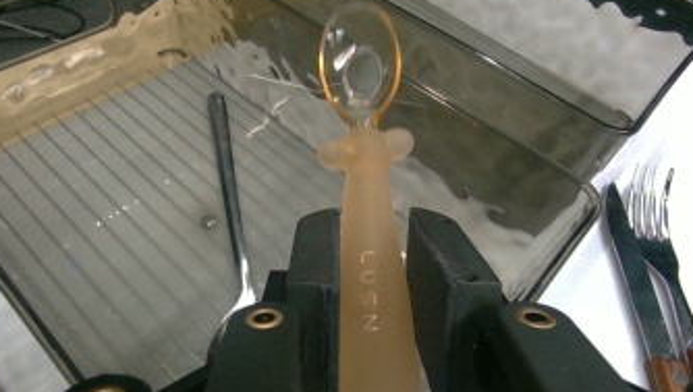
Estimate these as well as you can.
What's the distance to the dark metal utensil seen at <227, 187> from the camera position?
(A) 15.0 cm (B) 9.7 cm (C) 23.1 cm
C
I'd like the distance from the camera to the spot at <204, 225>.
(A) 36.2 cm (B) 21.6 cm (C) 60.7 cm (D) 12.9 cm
B
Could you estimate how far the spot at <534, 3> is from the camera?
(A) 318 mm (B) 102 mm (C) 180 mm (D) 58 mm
A
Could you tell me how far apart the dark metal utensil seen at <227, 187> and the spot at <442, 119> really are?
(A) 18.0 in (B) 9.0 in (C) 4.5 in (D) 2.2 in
C
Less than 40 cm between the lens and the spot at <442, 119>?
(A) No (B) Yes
B
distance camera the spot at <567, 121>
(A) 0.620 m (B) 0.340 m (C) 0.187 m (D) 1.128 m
C
